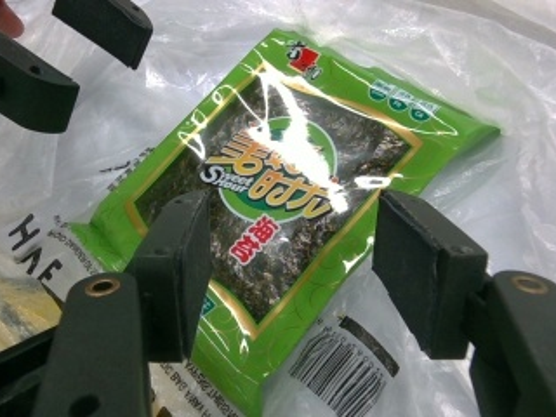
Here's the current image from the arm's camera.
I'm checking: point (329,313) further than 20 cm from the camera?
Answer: no
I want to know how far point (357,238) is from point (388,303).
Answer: 2.6 cm
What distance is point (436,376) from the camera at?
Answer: 12.3 cm
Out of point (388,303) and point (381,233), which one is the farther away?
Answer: point (388,303)
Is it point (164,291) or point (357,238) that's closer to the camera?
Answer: point (164,291)
